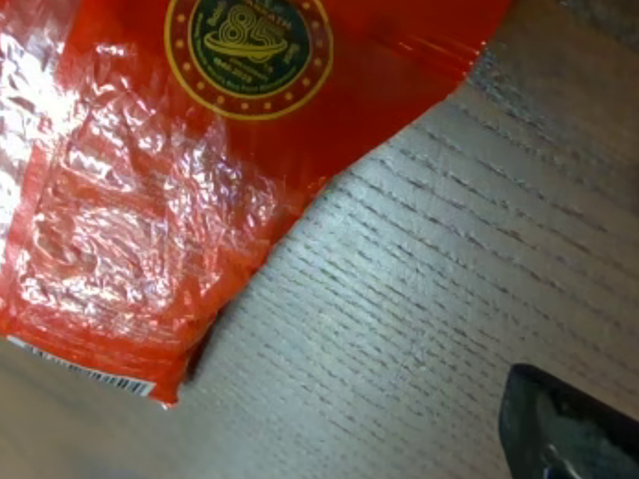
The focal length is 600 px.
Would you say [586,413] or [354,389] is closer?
[586,413]

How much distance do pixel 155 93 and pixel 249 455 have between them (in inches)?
5.49

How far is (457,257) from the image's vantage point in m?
0.139

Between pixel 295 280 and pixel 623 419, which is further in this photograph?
pixel 295 280

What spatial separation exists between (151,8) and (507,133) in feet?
0.235

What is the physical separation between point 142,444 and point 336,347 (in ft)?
0.350

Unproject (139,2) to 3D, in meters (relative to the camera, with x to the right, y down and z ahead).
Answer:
(-0.030, -0.040, 0.096)

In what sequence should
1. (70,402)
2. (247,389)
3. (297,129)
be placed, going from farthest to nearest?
(70,402), (247,389), (297,129)

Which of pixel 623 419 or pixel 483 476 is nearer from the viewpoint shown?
pixel 623 419

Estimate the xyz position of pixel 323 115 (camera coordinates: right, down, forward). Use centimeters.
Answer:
(0.0, -2.2, 10.5)

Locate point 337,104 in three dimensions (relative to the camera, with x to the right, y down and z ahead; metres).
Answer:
(0.003, -0.023, 0.104)

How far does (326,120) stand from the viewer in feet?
0.345

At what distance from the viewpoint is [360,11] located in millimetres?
103

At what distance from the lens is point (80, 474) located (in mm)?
257

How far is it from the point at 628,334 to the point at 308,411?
0.086m

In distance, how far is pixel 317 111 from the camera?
4.10 inches

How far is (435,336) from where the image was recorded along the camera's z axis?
15.1cm

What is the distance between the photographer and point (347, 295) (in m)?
0.155

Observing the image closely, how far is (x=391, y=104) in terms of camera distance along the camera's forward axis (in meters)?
0.107

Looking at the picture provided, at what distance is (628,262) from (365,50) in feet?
0.217

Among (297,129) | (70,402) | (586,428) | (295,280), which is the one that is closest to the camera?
(586,428)

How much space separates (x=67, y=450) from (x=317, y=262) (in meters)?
0.172

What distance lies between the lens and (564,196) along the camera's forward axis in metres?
0.125
